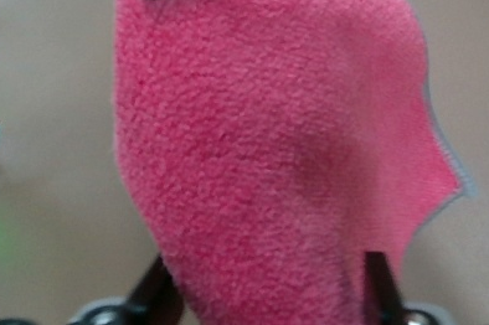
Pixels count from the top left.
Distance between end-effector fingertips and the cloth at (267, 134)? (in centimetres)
6.1
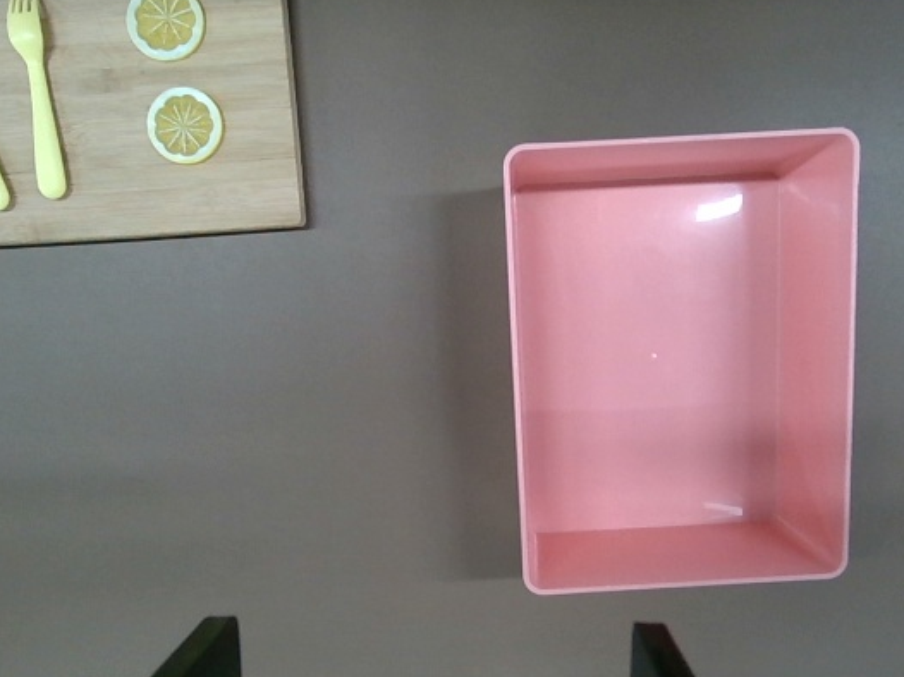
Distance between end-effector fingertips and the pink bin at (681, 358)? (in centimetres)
44.3
